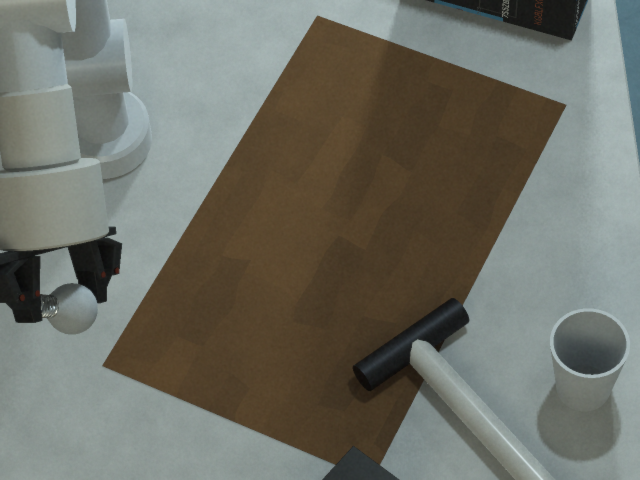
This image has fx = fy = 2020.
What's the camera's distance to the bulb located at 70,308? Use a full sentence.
The z-distance from the camera to the bulb located at 70,308 is 1.45 m.
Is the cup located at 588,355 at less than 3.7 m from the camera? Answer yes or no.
yes
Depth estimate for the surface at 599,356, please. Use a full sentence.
The camera is separated from the surface at 599,356 by 1.75 m.
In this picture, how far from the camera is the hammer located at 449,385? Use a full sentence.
The distance between the lens and the hammer located at 449,385 is 1.74 m.
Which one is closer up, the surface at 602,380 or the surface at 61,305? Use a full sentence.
The nearer to the camera, of the surface at 602,380 and the surface at 61,305, is the surface at 61,305.
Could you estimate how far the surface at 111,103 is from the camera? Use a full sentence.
The image puts the surface at 111,103 at a depth of 1.84 m.
